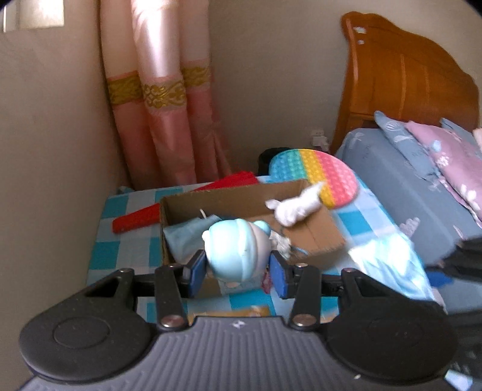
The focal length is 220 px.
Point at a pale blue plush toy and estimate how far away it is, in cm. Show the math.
Pixel: (236, 246)
Edges: (206, 254), (271, 246)
Size in the image = sqrt((271 - 206)**2 + (254 - 246)**2) = 65 px
Real size ~ 4.2 cm
Depth = focal length * real size / size in the image = 220 * 4.2 / 65 = 14.2 cm
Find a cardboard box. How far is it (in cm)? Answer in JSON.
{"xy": [317, 234], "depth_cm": 32.8}
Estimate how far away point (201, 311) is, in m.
0.260
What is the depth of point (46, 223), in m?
0.205
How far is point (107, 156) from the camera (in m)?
0.431
